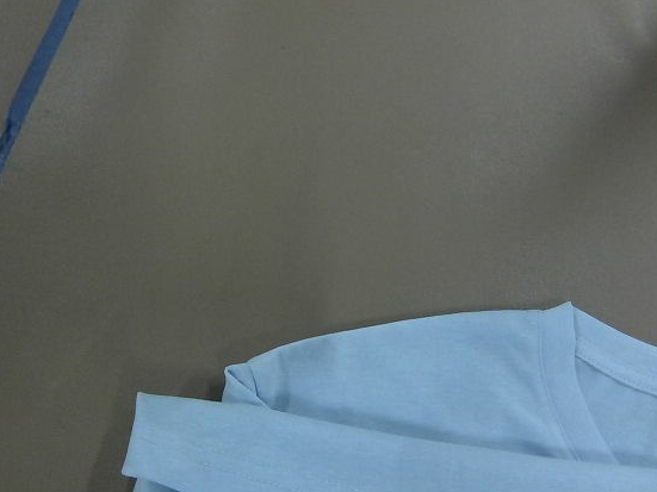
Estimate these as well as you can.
Prompt: distance from camera to pixel x=178, y=467?
Response: It's about 22.9 centimetres away.

Prompt: distance from camera to pixel x=161, y=100?
Response: It's about 29.3 centimetres away.

Prompt: distance from camera to pixel x=146, y=356?
Response: It's about 24.7 centimetres away.

Prompt: distance from camera to pixel x=432, y=304?
Response: It's about 27.6 centimetres away.

Prompt: distance from camera to pixel x=274, y=477?
Response: It's about 23.6 centimetres away.

Prompt: distance from camera to pixel x=606, y=132?
Response: It's about 32.8 centimetres away.

Prompt: From the camera, how far is pixel x=266, y=373?
Response: Pixel x=266, y=373 sits about 25.0 centimetres away.

